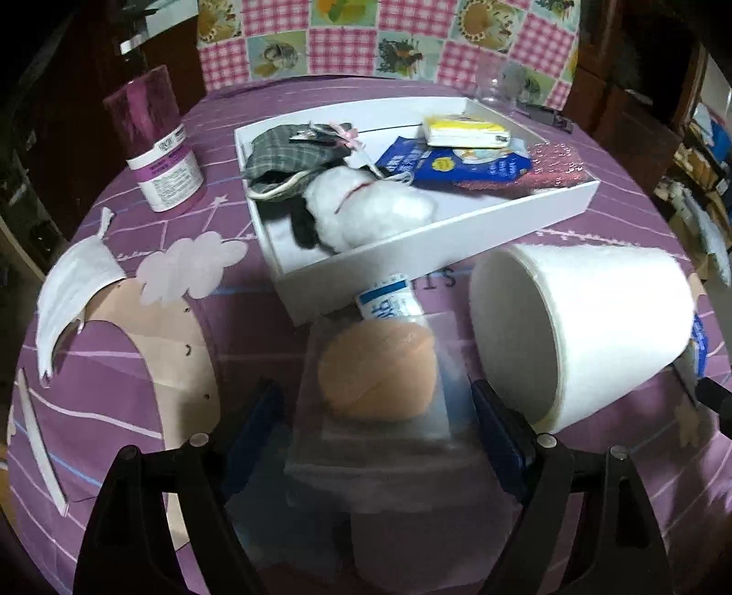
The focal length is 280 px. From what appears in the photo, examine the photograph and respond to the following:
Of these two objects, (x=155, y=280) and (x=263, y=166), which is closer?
(x=263, y=166)

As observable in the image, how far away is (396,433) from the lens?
98 millimetres

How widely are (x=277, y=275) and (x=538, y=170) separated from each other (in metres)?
0.180

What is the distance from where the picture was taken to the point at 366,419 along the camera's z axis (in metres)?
0.102

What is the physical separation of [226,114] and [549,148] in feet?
1.490

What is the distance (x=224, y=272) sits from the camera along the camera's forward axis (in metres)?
0.154

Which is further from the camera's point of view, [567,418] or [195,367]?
[195,367]

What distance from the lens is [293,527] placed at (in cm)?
8.7

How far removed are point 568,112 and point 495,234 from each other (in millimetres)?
599

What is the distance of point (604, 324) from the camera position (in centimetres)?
7.3

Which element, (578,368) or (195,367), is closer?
(578,368)

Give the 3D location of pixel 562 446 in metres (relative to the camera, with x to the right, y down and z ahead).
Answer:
(0.057, 0.042, 0.062)

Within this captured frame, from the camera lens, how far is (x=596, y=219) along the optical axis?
7.89 inches

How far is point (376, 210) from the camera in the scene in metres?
0.123

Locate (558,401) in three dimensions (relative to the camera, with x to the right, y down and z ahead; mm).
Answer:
(61, 31, 73)

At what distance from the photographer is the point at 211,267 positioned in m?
0.156

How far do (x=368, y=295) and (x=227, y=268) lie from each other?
3.63 inches
